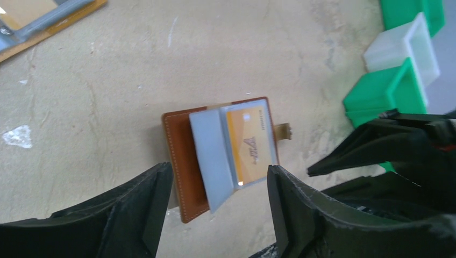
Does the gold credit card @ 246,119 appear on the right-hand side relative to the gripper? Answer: Yes.
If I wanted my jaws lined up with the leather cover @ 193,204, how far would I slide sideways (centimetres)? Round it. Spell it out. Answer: Three centimetres to the left.
